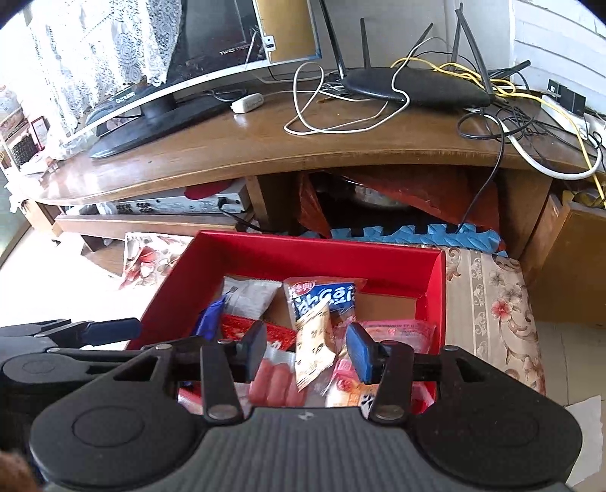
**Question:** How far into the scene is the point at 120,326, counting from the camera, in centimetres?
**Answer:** 18.3

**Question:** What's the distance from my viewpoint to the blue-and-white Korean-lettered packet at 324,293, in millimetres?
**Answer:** 282

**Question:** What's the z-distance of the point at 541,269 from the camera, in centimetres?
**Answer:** 28.3

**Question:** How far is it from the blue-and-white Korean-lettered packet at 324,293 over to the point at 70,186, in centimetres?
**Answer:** 65.1

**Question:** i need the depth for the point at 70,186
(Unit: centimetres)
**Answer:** 48.1

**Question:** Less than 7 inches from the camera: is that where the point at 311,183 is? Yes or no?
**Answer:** No

